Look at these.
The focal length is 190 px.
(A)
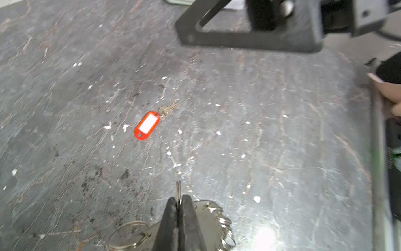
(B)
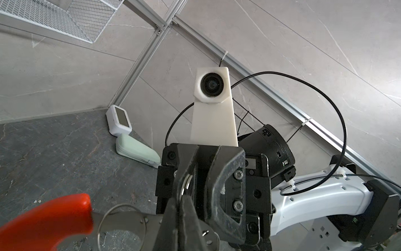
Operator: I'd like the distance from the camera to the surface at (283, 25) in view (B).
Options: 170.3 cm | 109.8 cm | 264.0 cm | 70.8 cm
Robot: 70.8 cm
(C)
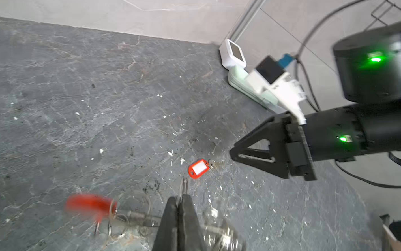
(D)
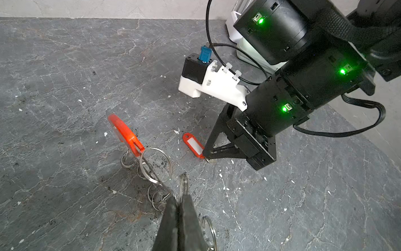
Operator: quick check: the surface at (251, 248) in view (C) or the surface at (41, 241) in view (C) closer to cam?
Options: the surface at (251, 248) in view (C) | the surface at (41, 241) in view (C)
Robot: the surface at (41, 241) in view (C)
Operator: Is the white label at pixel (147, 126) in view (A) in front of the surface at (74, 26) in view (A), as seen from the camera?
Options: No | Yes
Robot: Yes
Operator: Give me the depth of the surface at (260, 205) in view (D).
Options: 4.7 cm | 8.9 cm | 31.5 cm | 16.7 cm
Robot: 31.5 cm
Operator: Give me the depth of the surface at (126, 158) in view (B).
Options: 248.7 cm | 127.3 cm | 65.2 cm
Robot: 65.2 cm
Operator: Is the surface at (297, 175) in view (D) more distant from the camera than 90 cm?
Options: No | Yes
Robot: No
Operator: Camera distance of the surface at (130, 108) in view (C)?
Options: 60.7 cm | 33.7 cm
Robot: 33.7 cm
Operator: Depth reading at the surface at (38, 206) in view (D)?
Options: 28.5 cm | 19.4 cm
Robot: 19.4 cm
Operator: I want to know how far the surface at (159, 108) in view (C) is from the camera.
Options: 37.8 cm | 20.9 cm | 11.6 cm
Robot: 37.8 cm
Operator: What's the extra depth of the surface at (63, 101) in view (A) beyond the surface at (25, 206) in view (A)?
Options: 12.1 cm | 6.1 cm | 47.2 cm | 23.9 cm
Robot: 6.1 cm
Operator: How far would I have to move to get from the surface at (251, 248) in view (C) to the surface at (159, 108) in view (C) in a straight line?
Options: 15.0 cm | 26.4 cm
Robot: 26.4 cm
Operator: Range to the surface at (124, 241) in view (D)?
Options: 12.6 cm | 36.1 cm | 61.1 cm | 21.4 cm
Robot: 21.4 cm
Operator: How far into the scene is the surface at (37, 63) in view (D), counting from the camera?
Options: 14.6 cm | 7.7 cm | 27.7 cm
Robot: 27.7 cm
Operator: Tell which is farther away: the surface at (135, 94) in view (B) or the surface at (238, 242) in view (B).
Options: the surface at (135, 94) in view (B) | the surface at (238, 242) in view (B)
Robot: the surface at (135, 94) in view (B)
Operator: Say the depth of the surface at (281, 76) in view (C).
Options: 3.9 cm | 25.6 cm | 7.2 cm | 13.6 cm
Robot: 25.6 cm
